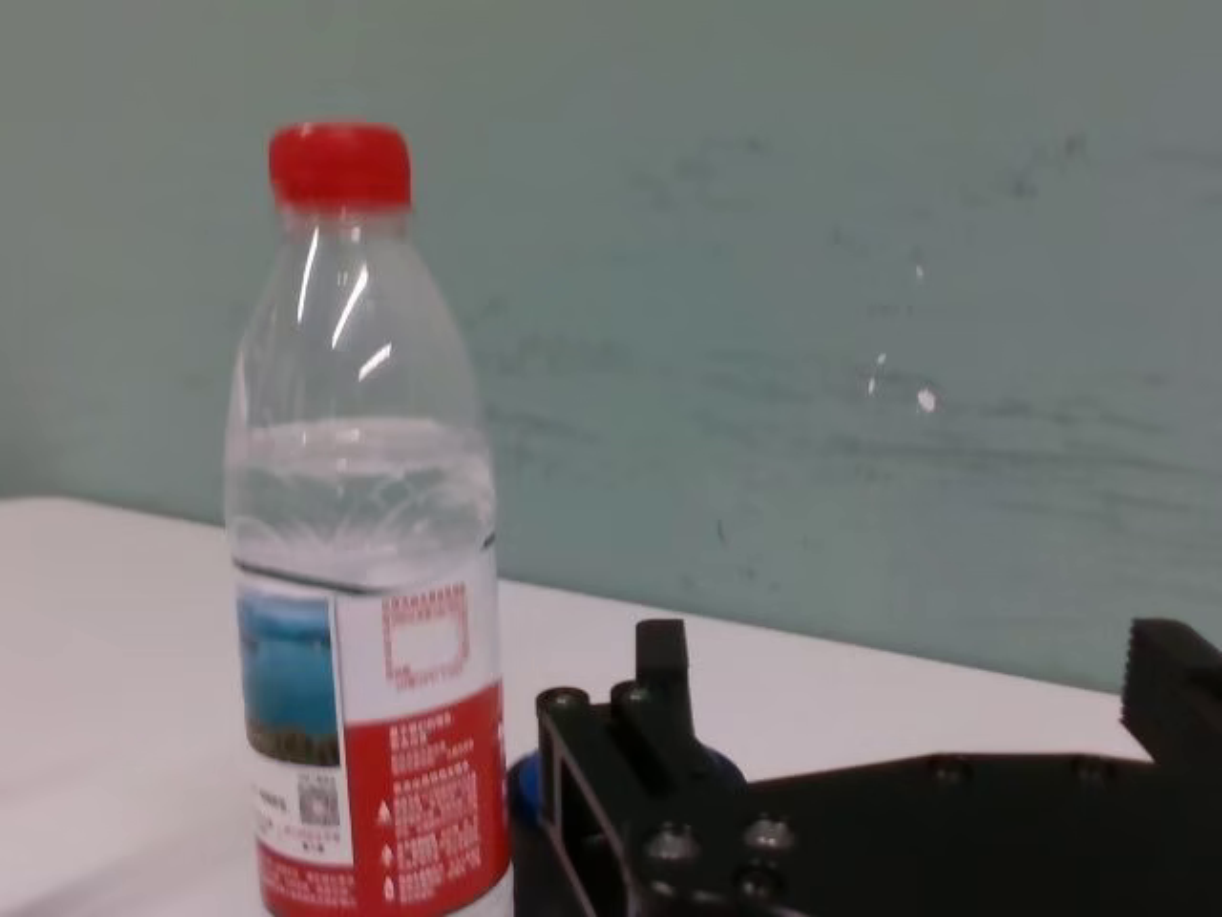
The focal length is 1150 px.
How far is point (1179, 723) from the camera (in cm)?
15.7
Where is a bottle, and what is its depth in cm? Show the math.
Location: (358, 467)
Opposite edges: (228, 528), (493, 516)
Apparent size = √((493 - 228)² + (528 - 516)²) = 265 px
Physical size ≈ 6.2 cm
Distance from the camera = focal length · physical size / apparent size = 1150 · 6.2 / 265 = 26.9 cm
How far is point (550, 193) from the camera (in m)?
0.62
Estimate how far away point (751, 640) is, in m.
0.58
